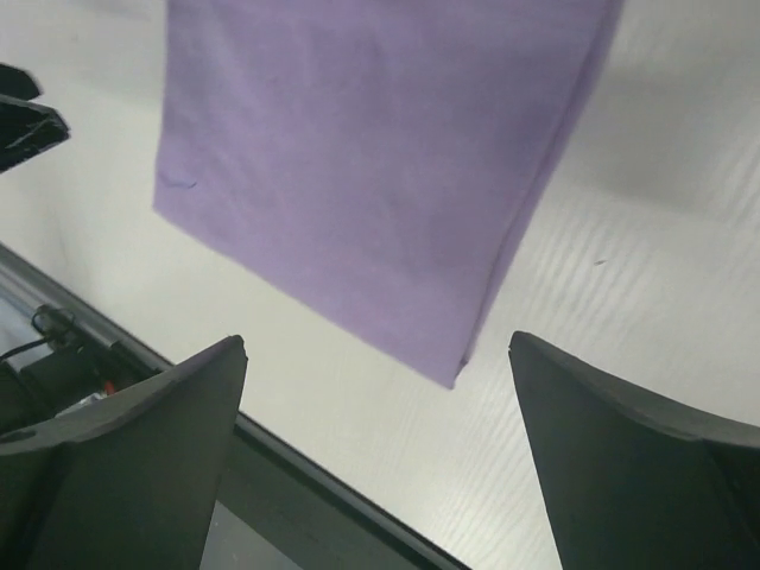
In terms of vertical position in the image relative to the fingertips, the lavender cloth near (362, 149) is further up.
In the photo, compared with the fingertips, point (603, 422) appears lower.
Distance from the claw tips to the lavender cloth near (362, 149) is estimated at 5.2in.
